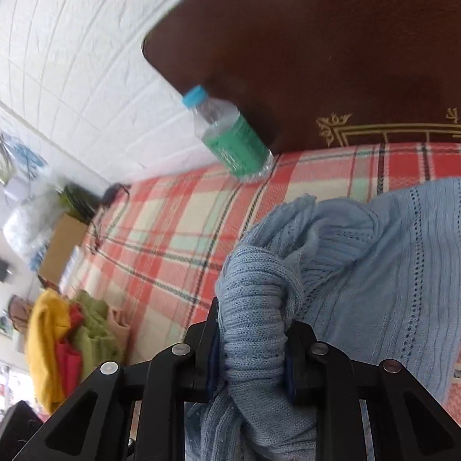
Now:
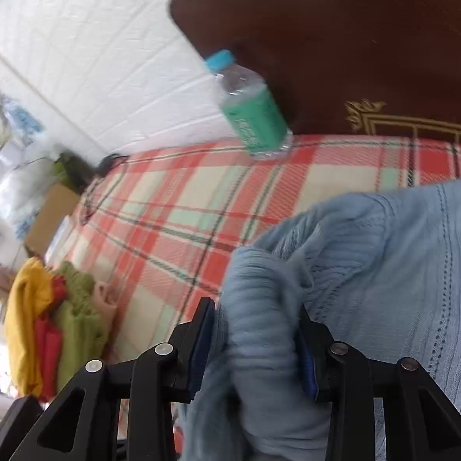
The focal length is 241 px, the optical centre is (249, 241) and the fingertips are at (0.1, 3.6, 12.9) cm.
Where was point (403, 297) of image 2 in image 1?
[375, 299]
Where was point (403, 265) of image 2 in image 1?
[375, 268]
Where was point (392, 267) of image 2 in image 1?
[365, 271]
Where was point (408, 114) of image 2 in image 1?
[376, 122]
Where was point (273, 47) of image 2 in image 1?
[241, 77]
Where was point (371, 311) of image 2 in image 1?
[345, 313]
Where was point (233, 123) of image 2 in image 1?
[216, 153]
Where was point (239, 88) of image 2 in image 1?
[216, 119]
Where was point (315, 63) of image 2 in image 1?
[281, 87]
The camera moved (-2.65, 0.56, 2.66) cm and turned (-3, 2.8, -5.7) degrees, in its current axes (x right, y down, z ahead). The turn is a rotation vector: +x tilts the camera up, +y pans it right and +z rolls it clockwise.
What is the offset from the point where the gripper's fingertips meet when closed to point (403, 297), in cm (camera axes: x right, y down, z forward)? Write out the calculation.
Match in image 1: (375, 299)
Lens distortion: too large to triangulate
Depth ≈ 13.8 cm
Right of the camera ≈ 10.6 cm
Down from the camera ≈ 3.8 cm
Offset = (right, down, depth) - fingertips = (10.6, 3.8, 13.8) - (0.1, 3.6, 12.9) = (10.5, 0.2, 0.9) cm
If I closed now, would that point be between the fingertips? no
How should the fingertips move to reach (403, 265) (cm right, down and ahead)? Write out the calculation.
Match in image 1: (375, 268)
Lens distortion: too large to triangulate
Depth ≈ 14.6 cm
Right of the camera ≈ 11.0 cm
Down from the camera ≈ 1.7 cm
Offset = (right, down, depth) - fingertips = (11.0, 1.7, 14.6) - (0.1, 3.6, 12.9) = (10.9, -1.9, 1.7) cm
If I closed now, would that point be between the fingertips? no
